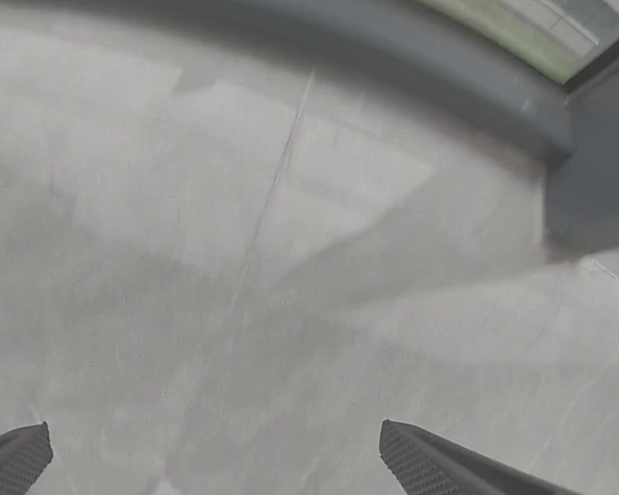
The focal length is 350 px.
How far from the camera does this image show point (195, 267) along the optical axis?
22.6 centimetres

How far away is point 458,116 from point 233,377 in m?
0.293

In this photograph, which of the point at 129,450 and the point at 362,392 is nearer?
the point at 129,450

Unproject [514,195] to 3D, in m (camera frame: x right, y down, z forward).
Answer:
(0.196, -0.048, 0.327)

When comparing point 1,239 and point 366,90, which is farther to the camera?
point 366,90

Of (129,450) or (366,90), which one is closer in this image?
(129,450)

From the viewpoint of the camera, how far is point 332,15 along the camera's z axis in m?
0.260

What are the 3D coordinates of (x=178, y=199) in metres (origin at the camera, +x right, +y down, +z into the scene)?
(-0.089, -0.034, 0.233)

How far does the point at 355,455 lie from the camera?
0.232m

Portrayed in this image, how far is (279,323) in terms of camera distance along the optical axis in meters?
0.235

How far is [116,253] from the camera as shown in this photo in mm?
211

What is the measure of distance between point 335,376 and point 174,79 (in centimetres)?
25.6

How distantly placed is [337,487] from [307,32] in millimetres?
344

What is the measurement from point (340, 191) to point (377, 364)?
12.8 cm

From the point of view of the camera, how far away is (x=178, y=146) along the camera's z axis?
0.793ft

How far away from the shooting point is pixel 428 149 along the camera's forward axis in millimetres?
307

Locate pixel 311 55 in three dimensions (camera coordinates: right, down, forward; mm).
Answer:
(8, -165, 290)

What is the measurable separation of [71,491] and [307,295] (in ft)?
0.692

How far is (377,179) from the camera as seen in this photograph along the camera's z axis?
28.4 cm

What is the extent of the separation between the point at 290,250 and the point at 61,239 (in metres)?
0.161

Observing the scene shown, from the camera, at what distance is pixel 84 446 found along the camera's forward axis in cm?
17.7
